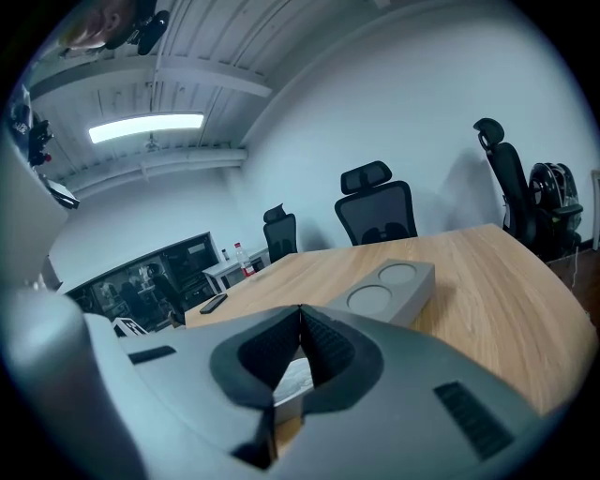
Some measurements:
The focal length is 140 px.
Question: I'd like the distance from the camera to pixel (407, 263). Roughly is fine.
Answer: Estimated at 27 centimeters.

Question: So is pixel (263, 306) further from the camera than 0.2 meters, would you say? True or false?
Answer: True.

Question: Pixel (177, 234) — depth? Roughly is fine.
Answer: Maybe 203 centimeters.

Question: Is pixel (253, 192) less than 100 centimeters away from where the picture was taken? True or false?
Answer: False.

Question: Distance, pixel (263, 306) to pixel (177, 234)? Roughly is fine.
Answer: 256 centimeters

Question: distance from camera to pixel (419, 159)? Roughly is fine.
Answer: About 90 centimeters.

